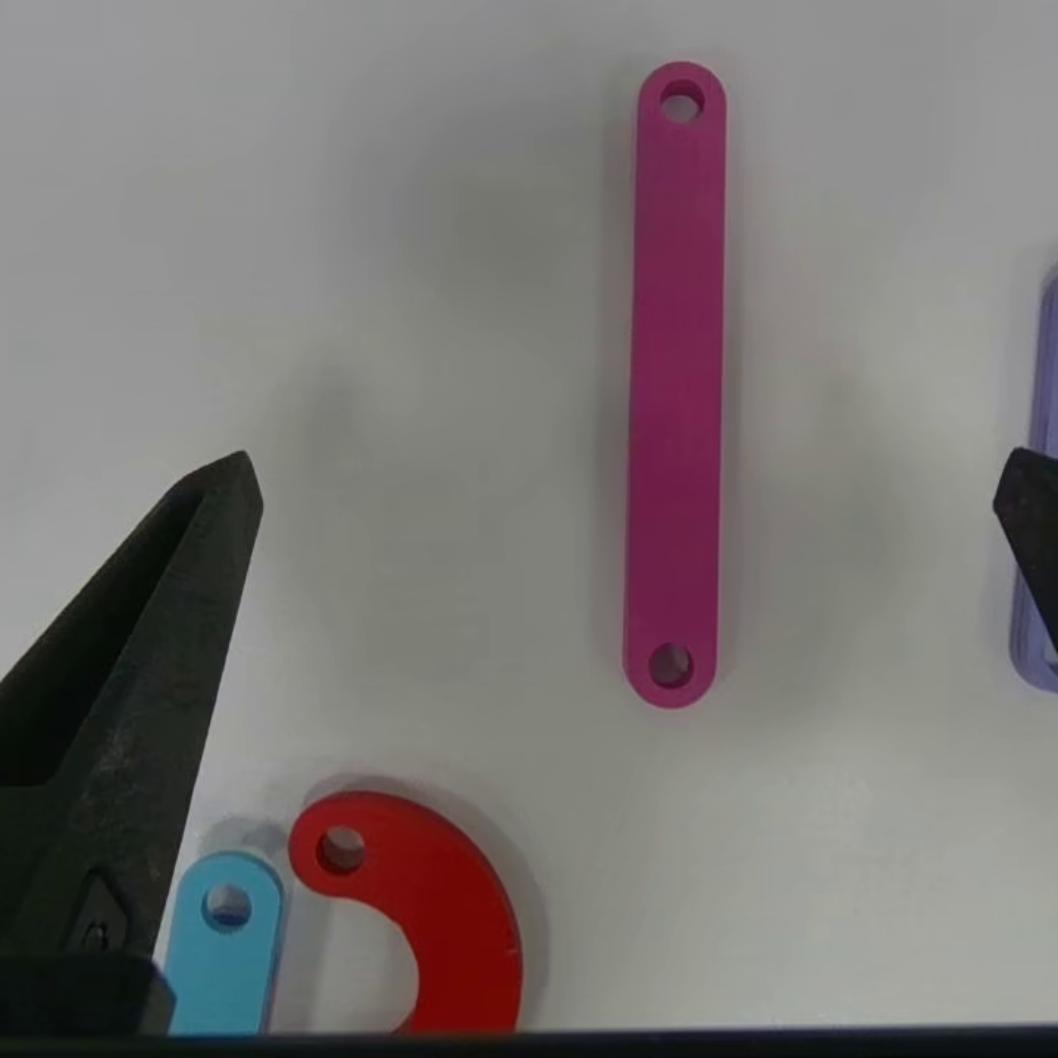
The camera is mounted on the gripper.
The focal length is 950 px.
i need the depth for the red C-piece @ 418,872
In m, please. 0.188 metres.
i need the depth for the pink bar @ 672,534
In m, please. 0.186 metres.
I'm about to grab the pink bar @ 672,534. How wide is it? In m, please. 0.018 metres.
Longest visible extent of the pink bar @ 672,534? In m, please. 0.128 metres.
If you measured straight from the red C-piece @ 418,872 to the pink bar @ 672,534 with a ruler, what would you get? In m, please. 0.084 metres.
